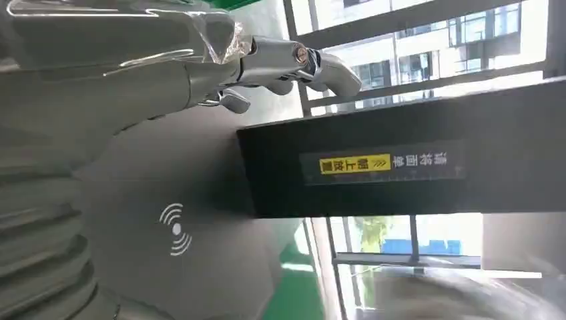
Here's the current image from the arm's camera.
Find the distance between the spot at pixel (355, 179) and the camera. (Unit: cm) around 38.4 centimetres
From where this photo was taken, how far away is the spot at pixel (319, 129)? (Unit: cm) around 38.6 centimetres
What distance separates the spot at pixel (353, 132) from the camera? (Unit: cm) around 36.8 centimetres
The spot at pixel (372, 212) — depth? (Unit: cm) around 38.6 centimetres
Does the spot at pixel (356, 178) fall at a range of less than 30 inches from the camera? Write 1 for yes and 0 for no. 1
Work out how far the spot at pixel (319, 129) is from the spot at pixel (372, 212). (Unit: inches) around 5.2 inches
